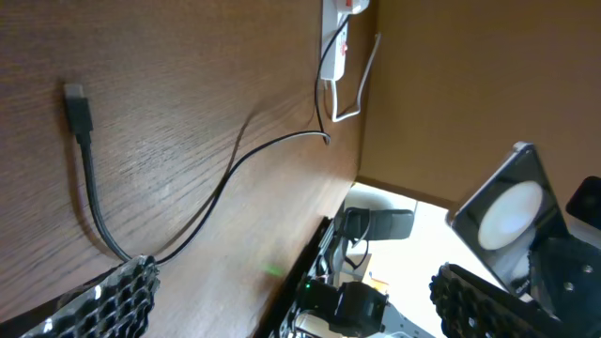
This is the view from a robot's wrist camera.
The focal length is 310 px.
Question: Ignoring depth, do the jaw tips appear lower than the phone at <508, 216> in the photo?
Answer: Yes.

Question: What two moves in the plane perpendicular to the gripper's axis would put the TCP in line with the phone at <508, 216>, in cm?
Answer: Right by 14.4 cm, down by 4.9 cm.

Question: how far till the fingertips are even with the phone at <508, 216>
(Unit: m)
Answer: 0.103 m.

